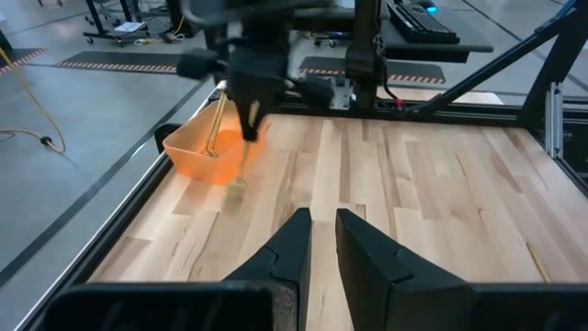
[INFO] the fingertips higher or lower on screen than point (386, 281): higher
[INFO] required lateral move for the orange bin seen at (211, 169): left
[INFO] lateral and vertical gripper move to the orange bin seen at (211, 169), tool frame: 155 millimetres left and 118 millimetres down
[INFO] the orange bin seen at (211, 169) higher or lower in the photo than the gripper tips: higher
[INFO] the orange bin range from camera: 502 millimetres
